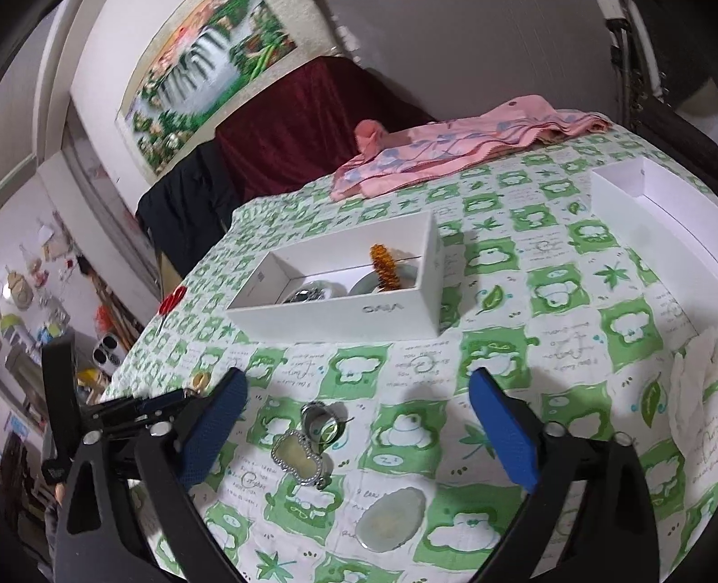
nearer item, the silver pendant seen at [299, 458] vs the point at [337, 336] = The silver pendant seen at [299, 458]
the white box seen at [346, 311] depth value = 0.18 metres
depth difference (the point at [474, 100] farther than the pale oval stone seen at [390, 519]) = 0.47 metres
distant one of the point at [312, 316], the point at [158, 105] = The point at [158, 105]
larger camera distance the point at [308, 183] or the point at [179, 204] = The point at [179, 204]
